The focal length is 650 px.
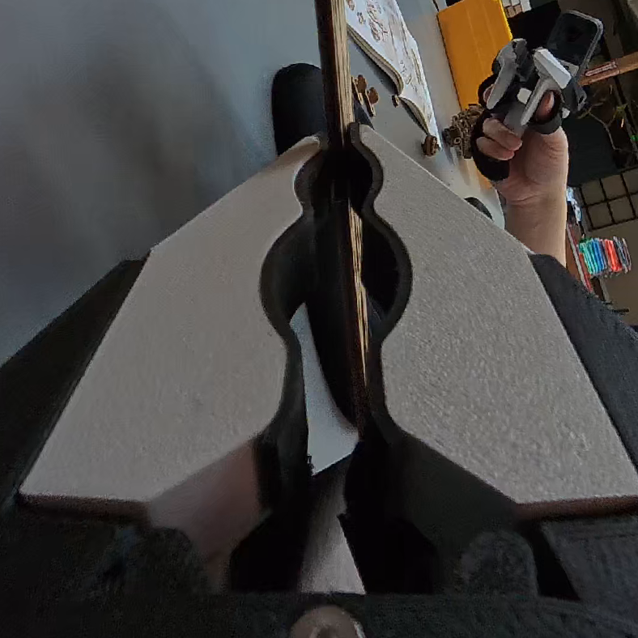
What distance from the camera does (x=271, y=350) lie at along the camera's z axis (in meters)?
0.083

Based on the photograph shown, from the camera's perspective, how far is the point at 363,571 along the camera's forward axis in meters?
0.265

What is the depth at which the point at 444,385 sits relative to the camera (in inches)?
3.09

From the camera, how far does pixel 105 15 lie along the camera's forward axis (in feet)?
0.634

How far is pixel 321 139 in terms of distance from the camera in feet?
0.405

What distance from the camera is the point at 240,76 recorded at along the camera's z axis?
10.69 inches

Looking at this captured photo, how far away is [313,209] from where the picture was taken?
0.126 meters
